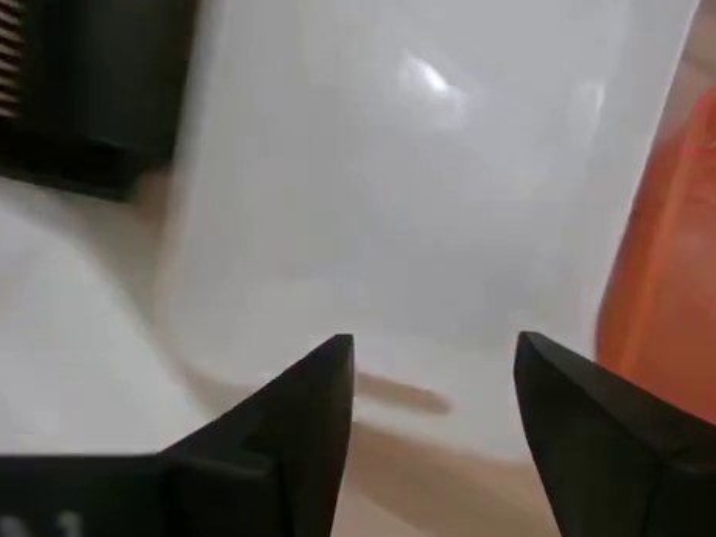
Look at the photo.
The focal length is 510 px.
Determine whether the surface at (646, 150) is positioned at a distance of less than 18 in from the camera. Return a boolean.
True
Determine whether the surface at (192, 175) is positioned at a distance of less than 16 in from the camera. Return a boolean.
True
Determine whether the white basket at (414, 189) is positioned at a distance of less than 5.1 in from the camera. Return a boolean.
False
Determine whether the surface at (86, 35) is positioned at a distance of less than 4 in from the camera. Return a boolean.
False
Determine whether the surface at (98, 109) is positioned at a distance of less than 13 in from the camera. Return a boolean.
True
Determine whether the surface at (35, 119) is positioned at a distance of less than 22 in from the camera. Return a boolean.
True
